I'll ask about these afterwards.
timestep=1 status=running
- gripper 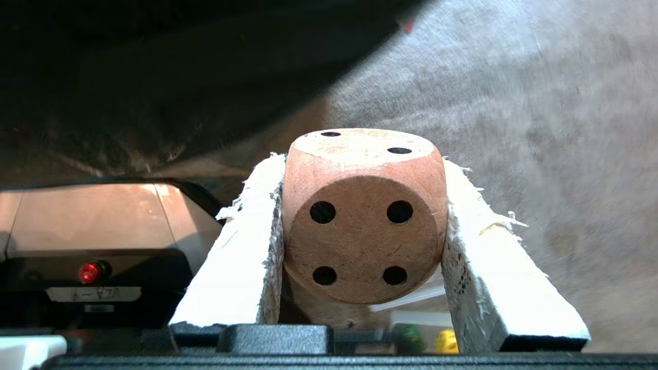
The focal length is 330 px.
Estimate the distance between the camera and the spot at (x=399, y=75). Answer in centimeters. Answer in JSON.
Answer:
{"answer_cm": 69.4}
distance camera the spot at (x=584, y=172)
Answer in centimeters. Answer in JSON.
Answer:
{"answer_cm": 68.9}
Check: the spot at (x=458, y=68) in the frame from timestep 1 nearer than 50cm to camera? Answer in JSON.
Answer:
{"answer": false}
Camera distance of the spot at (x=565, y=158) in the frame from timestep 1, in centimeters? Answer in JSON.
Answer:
{"answer_cm": 68.9}
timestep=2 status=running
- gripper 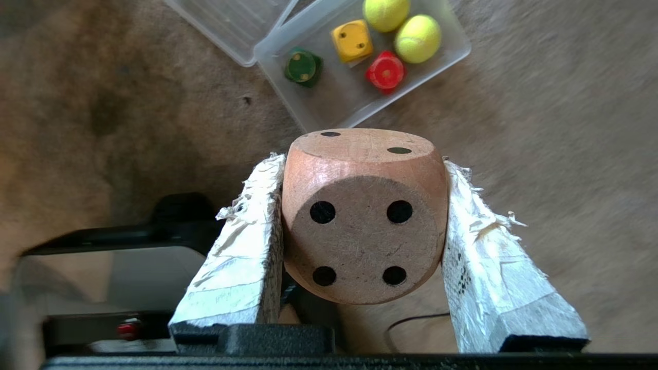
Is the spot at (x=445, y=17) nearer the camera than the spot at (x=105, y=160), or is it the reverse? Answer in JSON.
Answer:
{"answer": "spot at (x=445, y=17)"}
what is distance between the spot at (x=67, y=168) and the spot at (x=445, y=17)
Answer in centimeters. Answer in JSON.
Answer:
{"answer_cm": 75.0}
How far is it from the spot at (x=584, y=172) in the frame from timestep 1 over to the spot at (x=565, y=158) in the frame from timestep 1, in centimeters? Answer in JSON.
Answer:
{"answer_cm": 4.9}
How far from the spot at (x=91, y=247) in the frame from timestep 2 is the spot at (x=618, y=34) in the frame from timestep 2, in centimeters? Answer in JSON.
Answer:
{"answer_cm": 81.6}
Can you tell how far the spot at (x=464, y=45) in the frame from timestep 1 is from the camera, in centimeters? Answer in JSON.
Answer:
{"answer_cm": 69.3}
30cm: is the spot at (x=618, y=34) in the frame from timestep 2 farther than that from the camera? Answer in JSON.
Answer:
{"answer": true}
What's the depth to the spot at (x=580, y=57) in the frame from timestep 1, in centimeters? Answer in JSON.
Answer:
{"answer_cm": 69.0}
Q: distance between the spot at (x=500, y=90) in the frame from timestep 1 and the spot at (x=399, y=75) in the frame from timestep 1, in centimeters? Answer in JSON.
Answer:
{"answer_cm": 21.6}
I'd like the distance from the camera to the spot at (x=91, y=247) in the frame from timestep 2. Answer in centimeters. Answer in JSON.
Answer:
{"answer_cm": 40.7}
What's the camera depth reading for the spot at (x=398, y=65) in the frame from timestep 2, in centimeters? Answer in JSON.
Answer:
{"answer_cm": 49.7}
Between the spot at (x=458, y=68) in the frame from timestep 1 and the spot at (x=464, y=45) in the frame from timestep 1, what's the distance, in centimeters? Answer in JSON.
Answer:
{"answer_cm": 5.0}
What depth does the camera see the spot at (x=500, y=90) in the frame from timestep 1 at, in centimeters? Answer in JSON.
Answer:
{"answer_cm": 69.1}
